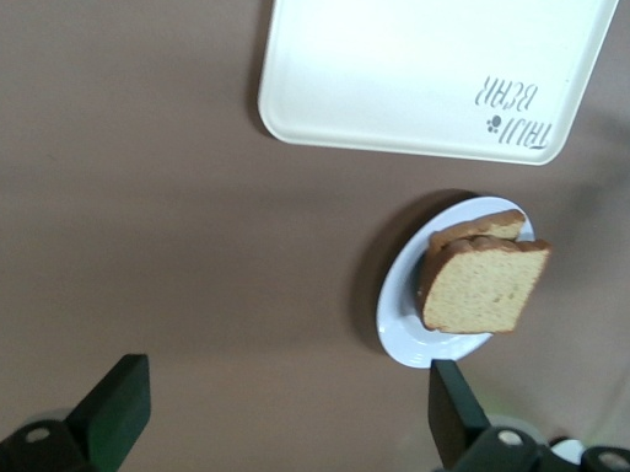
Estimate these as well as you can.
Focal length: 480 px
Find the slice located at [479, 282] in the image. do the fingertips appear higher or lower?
lower
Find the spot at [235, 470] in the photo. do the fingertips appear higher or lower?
higher
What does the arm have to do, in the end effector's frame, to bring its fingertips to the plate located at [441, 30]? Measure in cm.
right by 11.9, up by 19.6, forward by 28.4
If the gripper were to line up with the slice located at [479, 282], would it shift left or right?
right
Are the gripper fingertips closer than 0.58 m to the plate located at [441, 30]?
yes
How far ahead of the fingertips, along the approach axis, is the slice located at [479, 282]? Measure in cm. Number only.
31.8
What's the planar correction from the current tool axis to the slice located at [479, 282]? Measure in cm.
right by 17.2, down by 4.5
